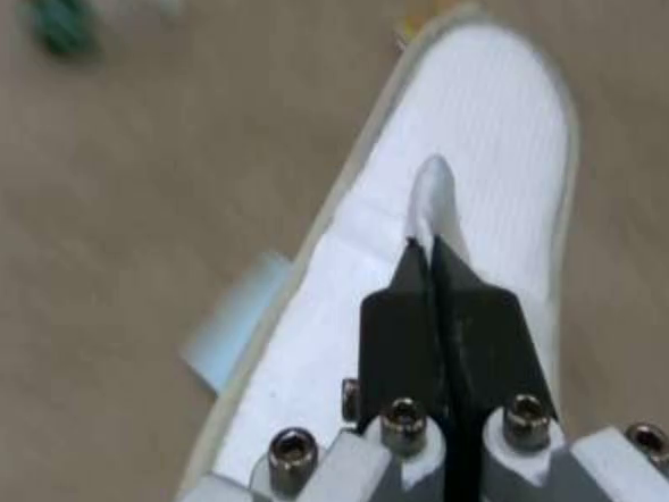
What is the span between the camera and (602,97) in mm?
467

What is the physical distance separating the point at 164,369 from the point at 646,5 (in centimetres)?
52.5

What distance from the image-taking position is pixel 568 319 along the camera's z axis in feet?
1.140

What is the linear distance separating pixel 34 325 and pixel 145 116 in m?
0.182

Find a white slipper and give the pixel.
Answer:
[482,144]

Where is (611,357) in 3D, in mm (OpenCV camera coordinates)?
(174, 50, 329)

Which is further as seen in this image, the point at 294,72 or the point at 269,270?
the point at 294,72

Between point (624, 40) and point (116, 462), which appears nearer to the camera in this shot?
point (116, 462)

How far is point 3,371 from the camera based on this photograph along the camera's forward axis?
0.376 m

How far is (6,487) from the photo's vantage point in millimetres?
330

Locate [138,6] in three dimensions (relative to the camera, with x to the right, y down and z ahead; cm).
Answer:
(-21.2, -19.8, 61.8)

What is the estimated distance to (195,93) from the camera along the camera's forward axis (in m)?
0.528

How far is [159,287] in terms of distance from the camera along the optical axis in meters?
0.402

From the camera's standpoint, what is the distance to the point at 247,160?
1.535 ft

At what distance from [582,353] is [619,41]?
293 mm

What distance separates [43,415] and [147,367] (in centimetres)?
6.5

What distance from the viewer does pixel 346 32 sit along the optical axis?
56.3 centimetres

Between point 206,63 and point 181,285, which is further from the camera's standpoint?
point 206,63
